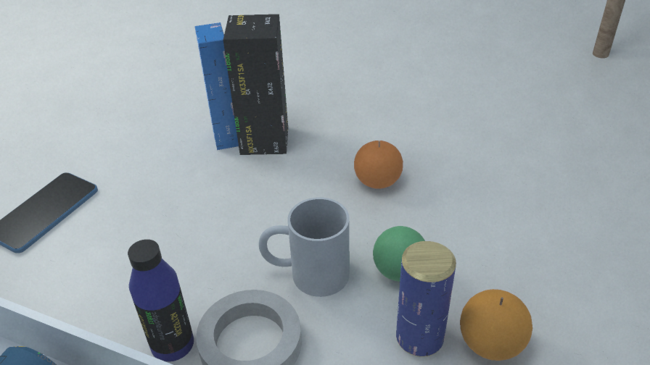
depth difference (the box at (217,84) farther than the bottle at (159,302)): 10.5 inches
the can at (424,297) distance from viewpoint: 25.4 inches
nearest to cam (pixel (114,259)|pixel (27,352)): pixel (27,352)
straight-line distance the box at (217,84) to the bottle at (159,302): 14.6 inches
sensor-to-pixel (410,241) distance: 29.8 inches
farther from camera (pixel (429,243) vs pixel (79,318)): pixel (79,318)
